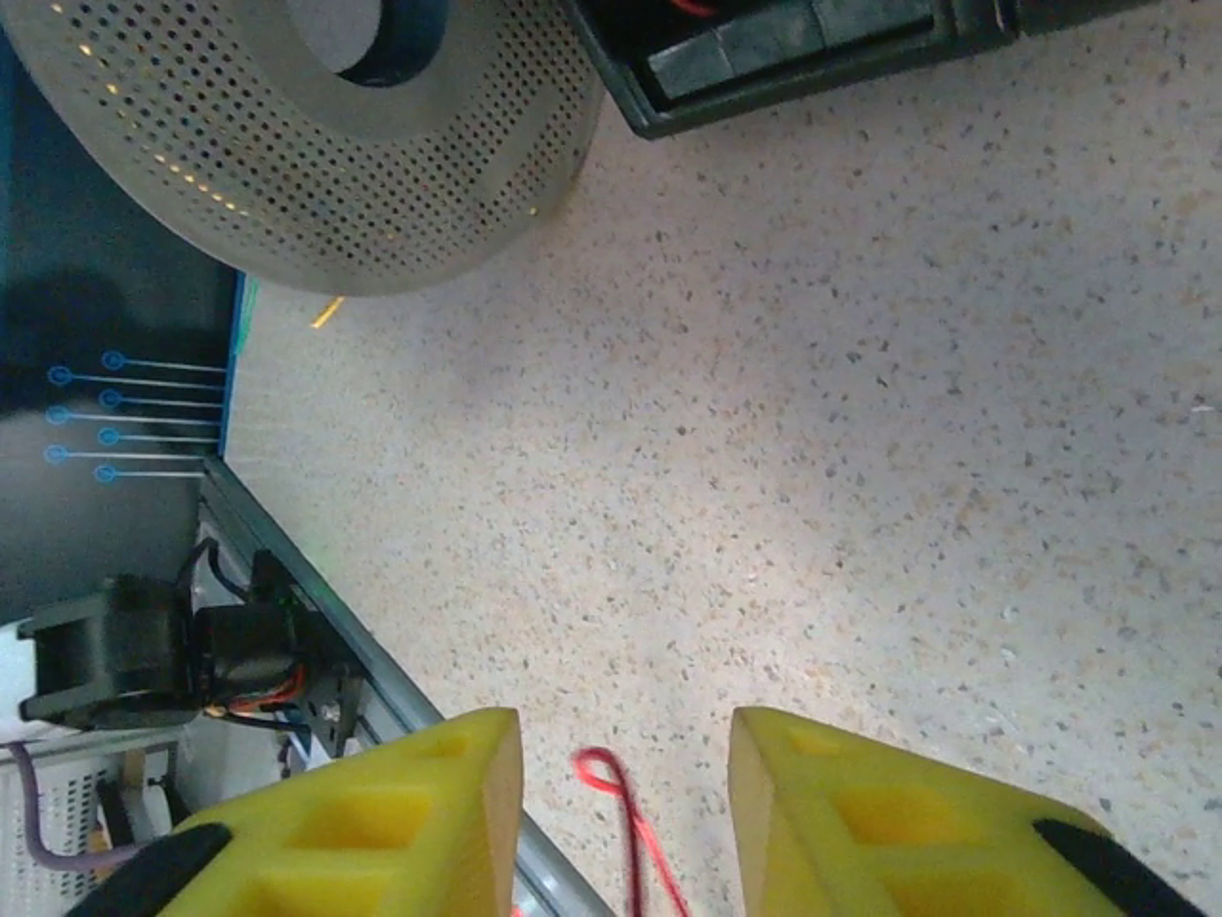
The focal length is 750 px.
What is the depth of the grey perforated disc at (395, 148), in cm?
26.4
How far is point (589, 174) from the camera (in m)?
0.313
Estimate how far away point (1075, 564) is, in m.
0.175
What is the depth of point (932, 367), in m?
0.202
